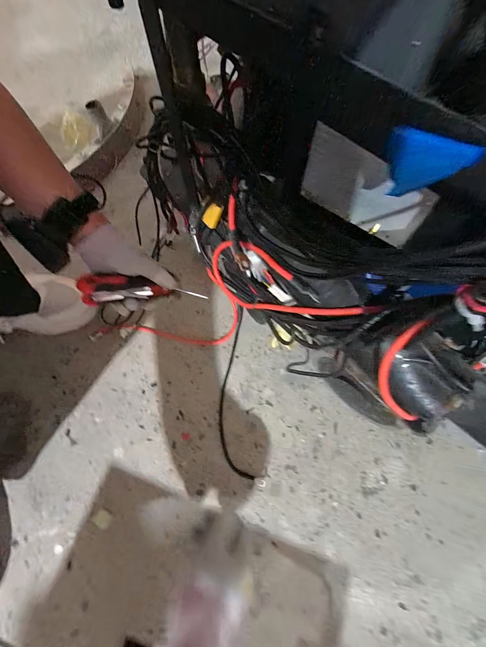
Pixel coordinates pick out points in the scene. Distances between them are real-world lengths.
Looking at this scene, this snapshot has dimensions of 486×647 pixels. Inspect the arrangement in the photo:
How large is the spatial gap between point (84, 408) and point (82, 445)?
0.183 ft

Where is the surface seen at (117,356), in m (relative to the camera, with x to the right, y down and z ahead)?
(-0.221, 0.059, 0.479)

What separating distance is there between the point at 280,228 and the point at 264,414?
0.288 m

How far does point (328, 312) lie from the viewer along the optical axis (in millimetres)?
250

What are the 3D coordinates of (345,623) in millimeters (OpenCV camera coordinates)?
(129, 379, 345)

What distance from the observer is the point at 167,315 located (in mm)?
505

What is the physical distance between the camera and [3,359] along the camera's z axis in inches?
19.02

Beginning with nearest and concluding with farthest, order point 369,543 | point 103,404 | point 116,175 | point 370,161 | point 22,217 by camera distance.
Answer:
point 370,161 → point 22,217 → point 369,543 → point 103,404 → point 116,175

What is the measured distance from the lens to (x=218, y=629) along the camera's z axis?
0.222 m

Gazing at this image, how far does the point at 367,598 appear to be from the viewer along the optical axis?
0.353 metres

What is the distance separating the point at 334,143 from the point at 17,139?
0.319 meters

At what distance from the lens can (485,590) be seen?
0.354 meters

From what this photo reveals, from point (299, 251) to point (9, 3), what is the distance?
1264 mm

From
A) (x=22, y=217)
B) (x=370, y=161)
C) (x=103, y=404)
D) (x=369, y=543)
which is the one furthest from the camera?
(x=103, y=404)

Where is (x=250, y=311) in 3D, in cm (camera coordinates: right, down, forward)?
(1.3, -1.9, 43.5)

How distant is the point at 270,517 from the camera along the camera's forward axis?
15.26 inches

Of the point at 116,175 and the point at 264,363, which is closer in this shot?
the point at 264,363

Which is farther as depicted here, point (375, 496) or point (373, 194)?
point (375, 496)

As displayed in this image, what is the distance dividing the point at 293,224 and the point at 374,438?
0.349 m

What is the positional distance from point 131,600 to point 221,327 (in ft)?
1.303

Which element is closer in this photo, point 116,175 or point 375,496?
point 375,496

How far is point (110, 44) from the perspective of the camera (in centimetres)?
79.6

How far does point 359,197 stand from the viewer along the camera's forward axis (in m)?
0.214
